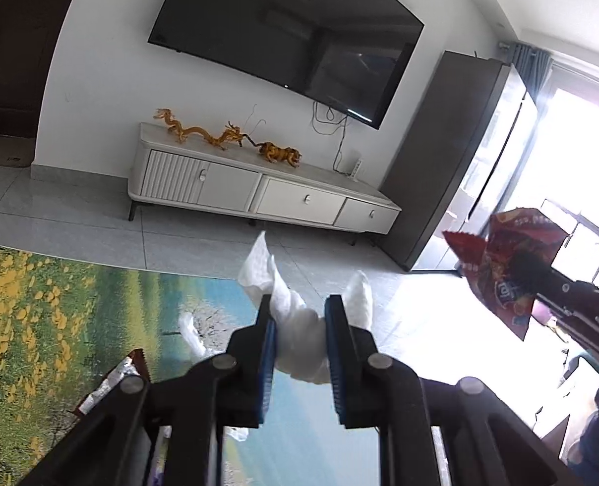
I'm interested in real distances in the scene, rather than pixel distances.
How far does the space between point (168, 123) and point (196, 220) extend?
54.6cm

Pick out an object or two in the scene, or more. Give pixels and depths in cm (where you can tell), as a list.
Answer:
- TV (287, 19): 127.5 cm
- crumpled white tissue (302, 336): 11.6 cm
- silver-lined wrapper (110, 382)
- white cabinet (257, 192): 156.8 cm
- picture-topped table (9, 336)

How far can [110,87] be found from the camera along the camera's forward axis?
1.125m

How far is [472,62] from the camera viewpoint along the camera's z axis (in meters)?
1.711

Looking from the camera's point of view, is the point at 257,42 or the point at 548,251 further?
the point at 257,42

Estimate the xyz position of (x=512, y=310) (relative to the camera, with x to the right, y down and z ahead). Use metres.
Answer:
(0.123, 0.041, 0.142)

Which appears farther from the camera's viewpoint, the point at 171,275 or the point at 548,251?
the point at 171,275

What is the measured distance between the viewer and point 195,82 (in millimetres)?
1317

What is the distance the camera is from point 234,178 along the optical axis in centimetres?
145.3

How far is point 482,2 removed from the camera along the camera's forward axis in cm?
162.4

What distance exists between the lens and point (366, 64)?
5.378 feet

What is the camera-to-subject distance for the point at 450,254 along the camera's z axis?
95.00 inches

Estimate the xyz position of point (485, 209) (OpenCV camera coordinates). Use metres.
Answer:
(1.622, -0.267, 2.295)

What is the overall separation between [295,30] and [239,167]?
81.3 cm

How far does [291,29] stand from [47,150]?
4.775ft

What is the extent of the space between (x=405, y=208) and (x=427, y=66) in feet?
3.824

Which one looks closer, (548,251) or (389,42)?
(548,251)

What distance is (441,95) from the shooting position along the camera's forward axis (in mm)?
1962
